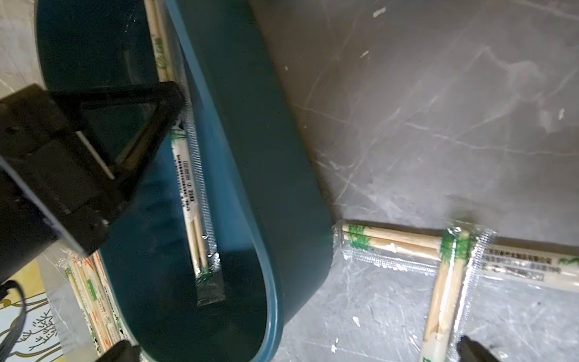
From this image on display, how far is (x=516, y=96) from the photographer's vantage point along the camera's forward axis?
0.125 meters

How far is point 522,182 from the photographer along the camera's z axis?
129mm

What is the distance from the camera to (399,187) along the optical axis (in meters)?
0.158

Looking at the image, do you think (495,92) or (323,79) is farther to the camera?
(323,79)

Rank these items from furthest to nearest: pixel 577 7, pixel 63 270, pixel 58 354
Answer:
pixel 58 354, pixel 63 270, pixel 577 7

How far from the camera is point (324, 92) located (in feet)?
0.562

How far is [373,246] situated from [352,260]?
0.017 metres

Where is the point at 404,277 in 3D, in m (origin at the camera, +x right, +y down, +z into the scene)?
(0.056, 0.044, 0.167)

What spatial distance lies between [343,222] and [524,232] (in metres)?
0.080

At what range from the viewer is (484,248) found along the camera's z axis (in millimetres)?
141

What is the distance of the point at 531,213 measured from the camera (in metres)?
0.129

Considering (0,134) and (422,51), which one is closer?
(0,134)

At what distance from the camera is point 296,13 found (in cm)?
17.2

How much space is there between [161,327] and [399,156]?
186mm

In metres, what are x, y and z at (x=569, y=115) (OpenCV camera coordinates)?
(0.098, -0.022, 0.117)

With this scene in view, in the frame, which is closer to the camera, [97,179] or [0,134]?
[0,134]

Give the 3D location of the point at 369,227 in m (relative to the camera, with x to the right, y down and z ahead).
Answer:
(0.041, 0.022, 0.172)

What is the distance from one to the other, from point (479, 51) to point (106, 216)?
0.165 meters

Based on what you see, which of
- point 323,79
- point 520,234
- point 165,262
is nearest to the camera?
point 520,234

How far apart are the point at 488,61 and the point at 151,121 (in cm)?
15.4

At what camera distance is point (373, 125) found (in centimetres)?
15.9

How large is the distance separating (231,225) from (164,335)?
0.079m

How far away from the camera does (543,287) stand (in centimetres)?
13.3
